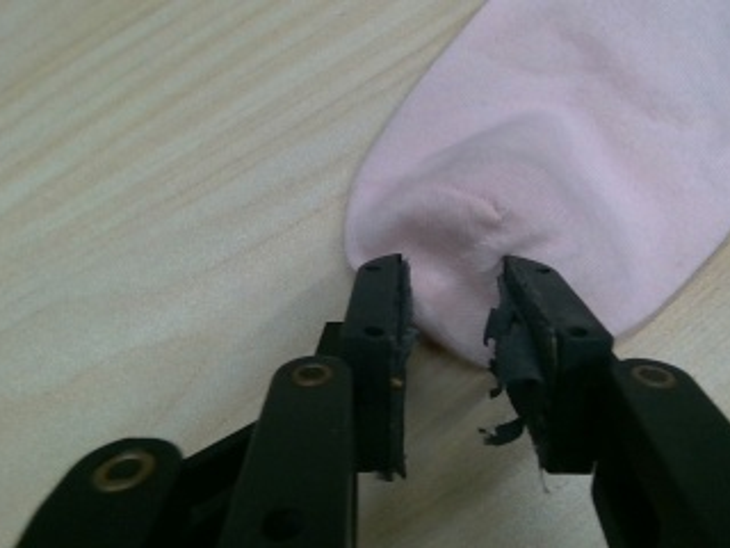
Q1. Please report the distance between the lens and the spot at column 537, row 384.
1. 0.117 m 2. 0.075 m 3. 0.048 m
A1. 2. 0.075 m

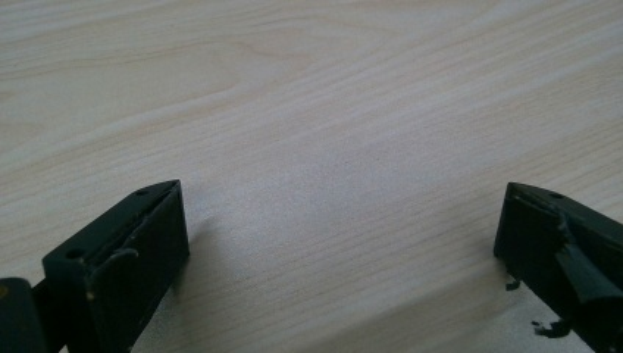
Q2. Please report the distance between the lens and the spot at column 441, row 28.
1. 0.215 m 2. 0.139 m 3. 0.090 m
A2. 2. 0.139 m

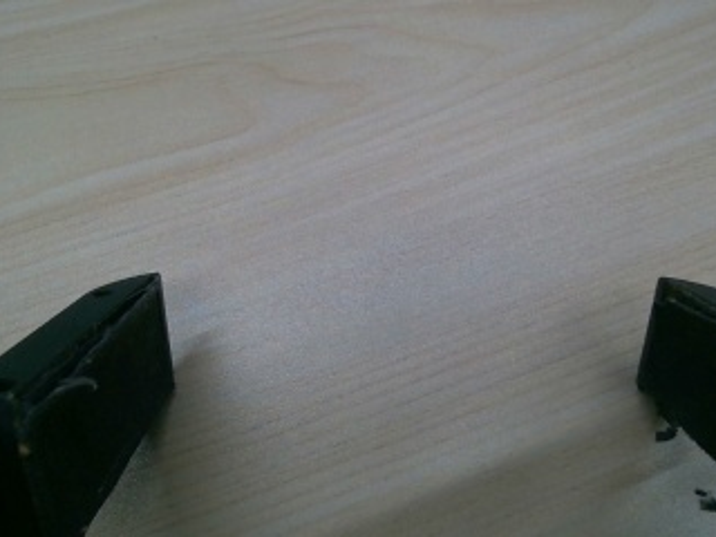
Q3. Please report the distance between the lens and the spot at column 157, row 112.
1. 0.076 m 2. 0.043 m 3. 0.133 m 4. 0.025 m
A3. 3. 0.133 m

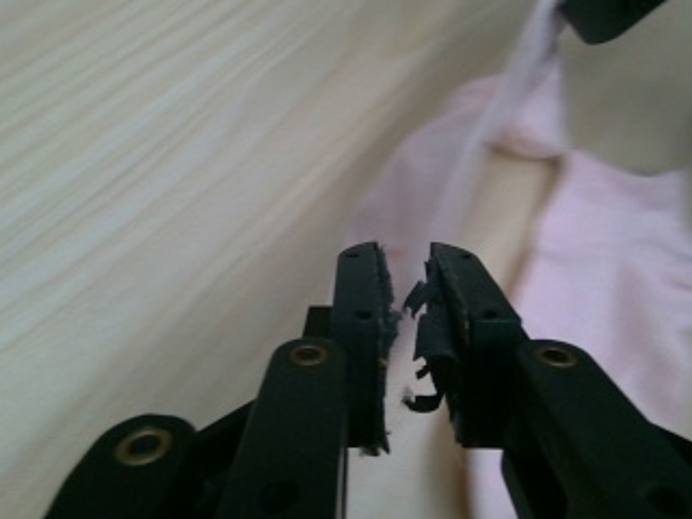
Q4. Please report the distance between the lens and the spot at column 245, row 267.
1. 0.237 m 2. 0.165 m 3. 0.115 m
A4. 2. 0.165 m

